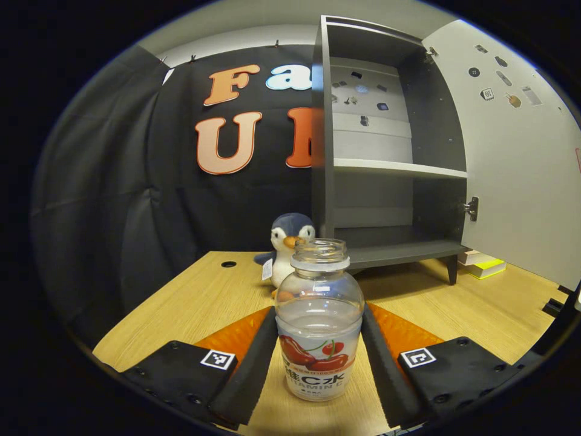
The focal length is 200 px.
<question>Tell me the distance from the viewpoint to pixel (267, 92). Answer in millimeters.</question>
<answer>722mm</answer>
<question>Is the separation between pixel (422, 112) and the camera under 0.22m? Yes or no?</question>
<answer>no</answer>
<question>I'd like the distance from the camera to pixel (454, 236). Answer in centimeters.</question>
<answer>37.3cm</answer>
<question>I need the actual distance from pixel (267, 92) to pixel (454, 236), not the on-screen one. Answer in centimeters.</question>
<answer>96.9cm</answer>
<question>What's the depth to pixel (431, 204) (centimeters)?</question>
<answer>47.6cm</answer>
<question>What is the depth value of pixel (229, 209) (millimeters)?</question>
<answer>789mm</answer>
